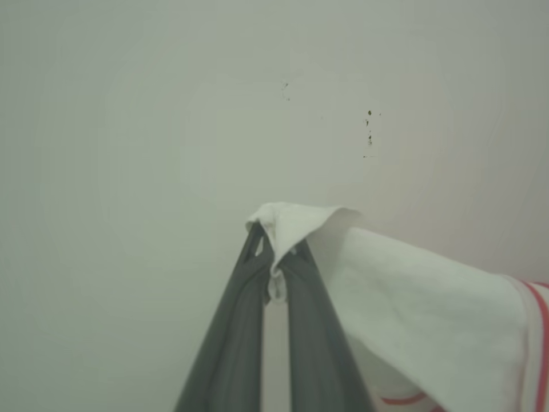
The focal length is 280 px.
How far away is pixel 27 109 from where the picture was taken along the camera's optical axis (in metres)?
0.214

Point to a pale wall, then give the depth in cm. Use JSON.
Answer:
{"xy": [152, 115], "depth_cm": 21.5}

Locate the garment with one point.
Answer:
(438, 309)

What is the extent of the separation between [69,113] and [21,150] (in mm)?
46

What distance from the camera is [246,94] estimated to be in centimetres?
21.3

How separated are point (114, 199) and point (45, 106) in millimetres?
92

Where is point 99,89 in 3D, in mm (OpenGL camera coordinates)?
(-135, 90, -215)

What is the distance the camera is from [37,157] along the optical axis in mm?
214

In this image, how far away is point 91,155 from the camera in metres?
0.216

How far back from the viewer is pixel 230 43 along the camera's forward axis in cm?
21.3

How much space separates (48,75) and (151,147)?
3.94 inches

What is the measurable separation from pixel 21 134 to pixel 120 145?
0.077 meters

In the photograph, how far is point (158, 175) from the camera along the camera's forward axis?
212mm

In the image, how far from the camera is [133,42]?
0.214 m

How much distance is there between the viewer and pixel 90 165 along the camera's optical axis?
0.708 feet

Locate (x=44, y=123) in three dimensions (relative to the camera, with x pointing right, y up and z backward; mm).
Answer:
(-176, 64, -215)
